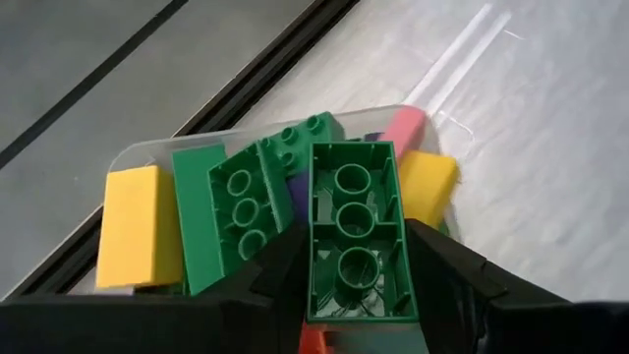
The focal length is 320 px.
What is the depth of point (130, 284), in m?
0.15
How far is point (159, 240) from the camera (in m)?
0.16
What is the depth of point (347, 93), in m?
0.26
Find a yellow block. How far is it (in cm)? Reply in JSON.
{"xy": [141, 261], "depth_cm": 15.4}
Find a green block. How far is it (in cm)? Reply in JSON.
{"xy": [361, 293], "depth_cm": 9.2}
